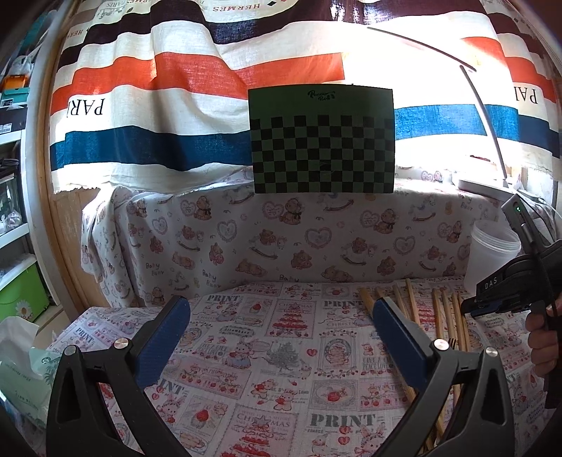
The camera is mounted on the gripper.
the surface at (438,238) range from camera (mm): 267
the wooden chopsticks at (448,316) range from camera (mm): 200
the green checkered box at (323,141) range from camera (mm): 225
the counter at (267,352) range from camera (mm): 201
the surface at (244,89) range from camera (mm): 273
